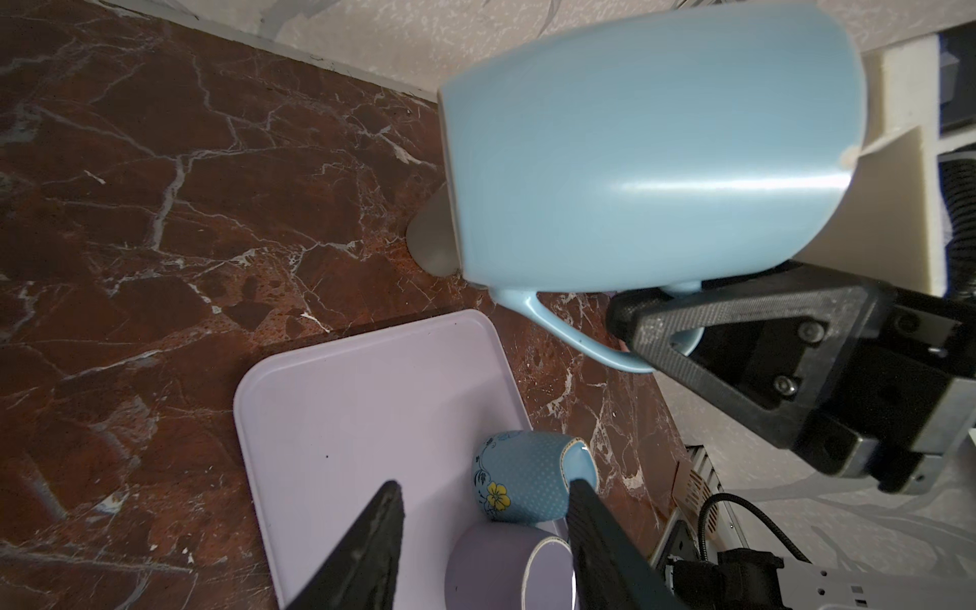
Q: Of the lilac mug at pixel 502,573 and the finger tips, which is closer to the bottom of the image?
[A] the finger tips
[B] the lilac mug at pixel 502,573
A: [B]
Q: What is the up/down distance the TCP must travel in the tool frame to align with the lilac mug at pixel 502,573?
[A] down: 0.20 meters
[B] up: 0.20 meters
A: [A]
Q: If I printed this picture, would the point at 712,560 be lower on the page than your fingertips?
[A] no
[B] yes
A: [B]
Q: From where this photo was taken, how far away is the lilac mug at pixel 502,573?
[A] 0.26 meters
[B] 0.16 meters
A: [A]
